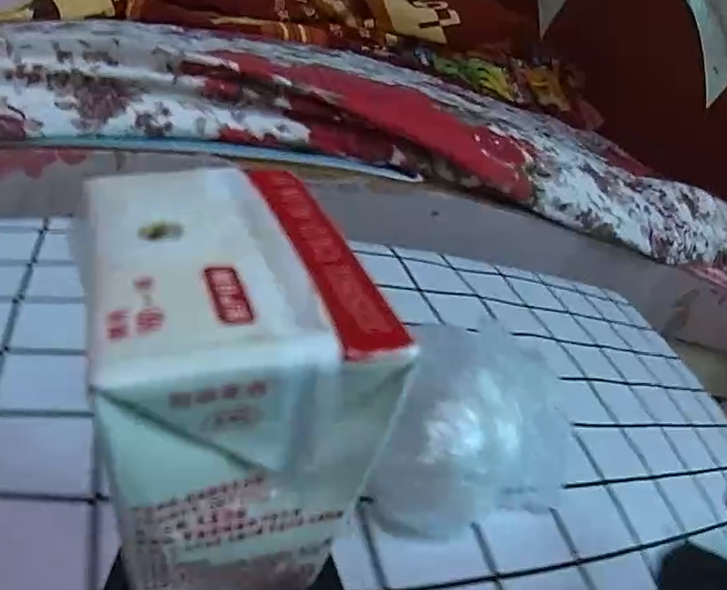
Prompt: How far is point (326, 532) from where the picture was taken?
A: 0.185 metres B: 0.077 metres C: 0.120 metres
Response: B

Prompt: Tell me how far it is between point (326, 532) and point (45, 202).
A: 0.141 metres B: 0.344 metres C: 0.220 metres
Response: B

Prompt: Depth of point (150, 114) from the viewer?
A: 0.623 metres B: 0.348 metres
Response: B

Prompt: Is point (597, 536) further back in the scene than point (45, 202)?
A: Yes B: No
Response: B

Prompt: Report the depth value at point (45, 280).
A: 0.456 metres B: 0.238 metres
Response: B

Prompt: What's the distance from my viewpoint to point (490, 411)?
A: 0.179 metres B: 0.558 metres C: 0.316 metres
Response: A

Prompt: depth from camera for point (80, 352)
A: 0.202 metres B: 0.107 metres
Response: A

